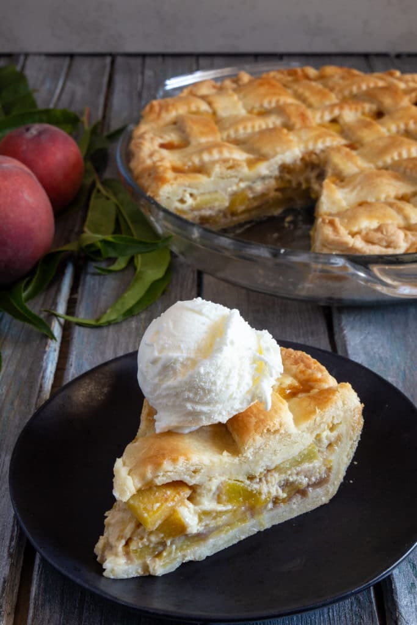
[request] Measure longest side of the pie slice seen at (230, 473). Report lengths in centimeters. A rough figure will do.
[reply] 12
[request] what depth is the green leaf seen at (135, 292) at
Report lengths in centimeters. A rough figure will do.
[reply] 59
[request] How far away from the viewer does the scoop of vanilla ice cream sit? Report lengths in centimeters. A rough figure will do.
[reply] 42
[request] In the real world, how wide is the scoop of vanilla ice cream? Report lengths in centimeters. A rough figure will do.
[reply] 6
